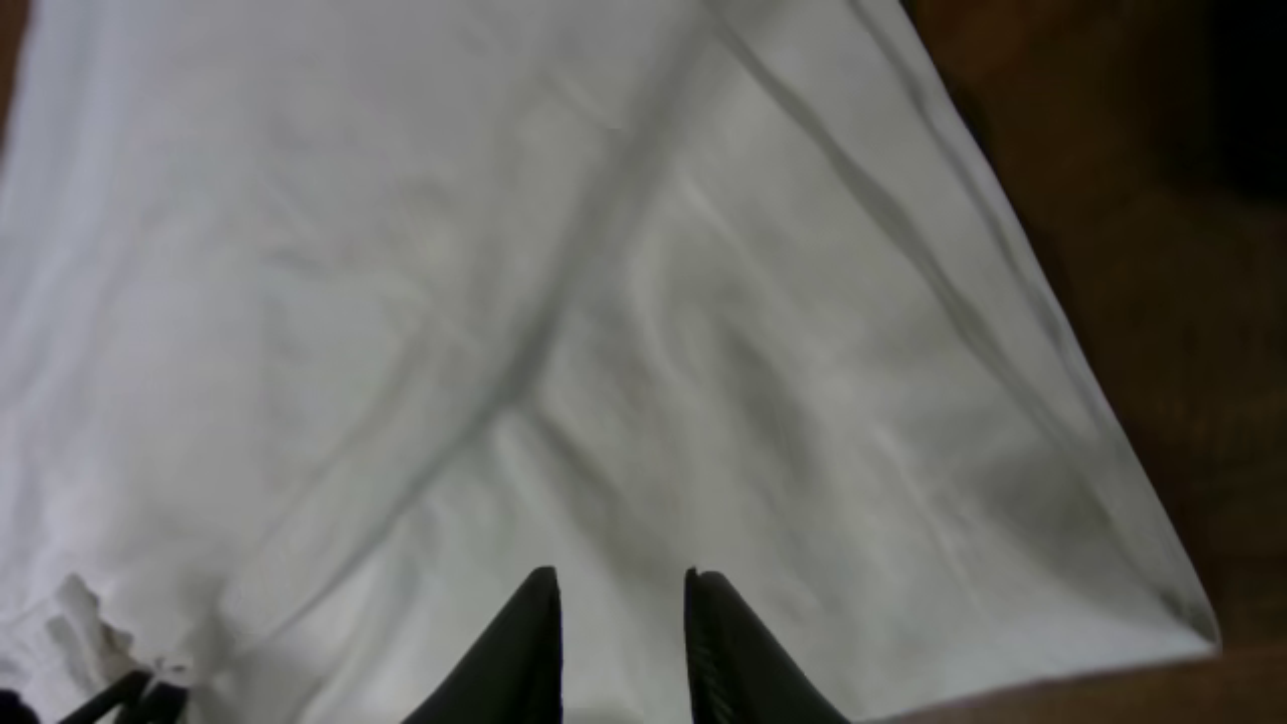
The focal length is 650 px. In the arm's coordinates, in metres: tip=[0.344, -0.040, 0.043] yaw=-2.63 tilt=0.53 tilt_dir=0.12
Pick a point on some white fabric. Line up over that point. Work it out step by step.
White fabric: at (511, 284)
Where the gripper would land: (758, 469)
Gap right in the picture ≈ -0.066 m
Gap up in the picture ≈ 0.036 m
Picture right, in the arm's axes = (cos(yaw), sin(yaw)) = (cos(-2.63), sin(-2.63)) = (-0.872, -0.490)
Picture up, in the arm's axes = (-sin(yaw), cos(yaw)) = (0.490, -0.872)
Move = gap right × picture right + gap up × picture up = -0.066 × (-0.872, -0.490) + 0.036 × (0.490, -0.872) = (0.075, 0.001) m
New position = tip + move = (0.344, -0.040) + (0.075, 0.001) = (0.419, -0.039) m
Length of the move = √(0.075² + 0.001²) = 0.075 m
Already lined up (within 0.02 m)? 0.075 ≥ 0.02, so no
